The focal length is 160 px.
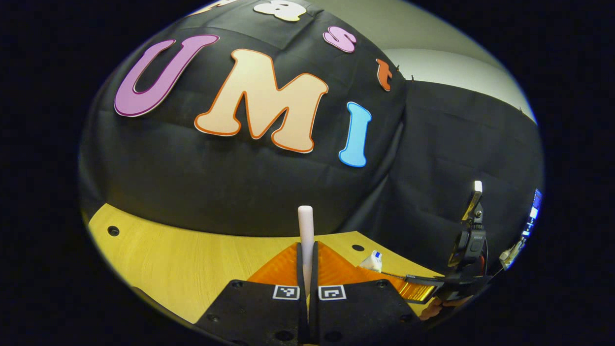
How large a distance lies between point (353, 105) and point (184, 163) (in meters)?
0.61

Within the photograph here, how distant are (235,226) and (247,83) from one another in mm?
468

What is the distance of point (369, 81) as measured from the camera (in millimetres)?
577

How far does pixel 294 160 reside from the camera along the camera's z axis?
0.47m

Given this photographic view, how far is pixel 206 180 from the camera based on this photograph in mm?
350

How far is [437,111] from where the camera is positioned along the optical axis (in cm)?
61.9

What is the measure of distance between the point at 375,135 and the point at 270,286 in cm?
73.6

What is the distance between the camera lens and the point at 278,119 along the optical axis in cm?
41.6

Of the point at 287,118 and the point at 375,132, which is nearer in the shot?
the point at 287,118

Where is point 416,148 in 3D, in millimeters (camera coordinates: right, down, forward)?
(608, -161, 721)

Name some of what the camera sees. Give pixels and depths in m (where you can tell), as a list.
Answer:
- toothbrush (305, 226): 0.124 m
- wooden desktop (181, 262)

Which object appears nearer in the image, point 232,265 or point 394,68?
point 232,265

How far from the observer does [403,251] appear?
64.9 cm

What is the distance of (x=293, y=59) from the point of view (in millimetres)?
382

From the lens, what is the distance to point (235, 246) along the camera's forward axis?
37.2 cm

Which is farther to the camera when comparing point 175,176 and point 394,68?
point 394,68

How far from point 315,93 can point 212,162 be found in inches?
15.33

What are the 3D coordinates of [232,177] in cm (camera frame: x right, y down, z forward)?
(-20.1, 1.4, 38.7)
